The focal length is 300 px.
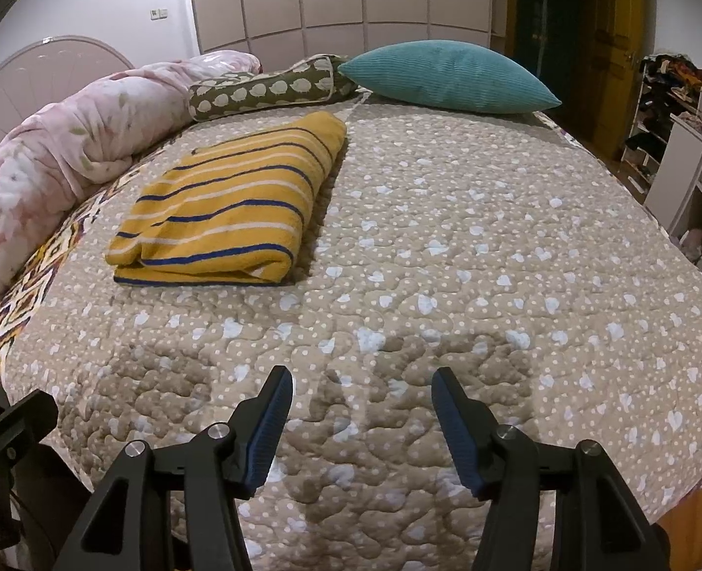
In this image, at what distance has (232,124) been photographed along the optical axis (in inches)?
22.02

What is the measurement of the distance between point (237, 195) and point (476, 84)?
479 mm

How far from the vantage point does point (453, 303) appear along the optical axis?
0.195 meters

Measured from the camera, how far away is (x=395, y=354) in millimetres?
175

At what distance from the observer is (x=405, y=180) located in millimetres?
314

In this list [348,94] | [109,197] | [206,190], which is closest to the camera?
[206,190]

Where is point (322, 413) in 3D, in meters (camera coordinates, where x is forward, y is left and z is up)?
(0.155, 0.016, -0.070)

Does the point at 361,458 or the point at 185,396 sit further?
the point at 185,396

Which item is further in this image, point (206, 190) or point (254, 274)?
point (206, 190)

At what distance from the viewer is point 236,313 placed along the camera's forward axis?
20.4 cm

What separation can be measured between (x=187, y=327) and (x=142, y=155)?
0.649 meters

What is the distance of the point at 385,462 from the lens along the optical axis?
0.446 feet

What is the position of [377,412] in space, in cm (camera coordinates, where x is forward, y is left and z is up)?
(15.3, -1.4, -6.9)

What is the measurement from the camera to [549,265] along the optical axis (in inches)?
8.35

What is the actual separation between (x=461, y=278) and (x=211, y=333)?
0.598 feet

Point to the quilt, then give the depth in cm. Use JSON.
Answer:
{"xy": [513, 259], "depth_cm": 21.9}

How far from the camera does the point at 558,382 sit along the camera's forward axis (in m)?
0.149

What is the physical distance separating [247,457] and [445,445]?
111 mm
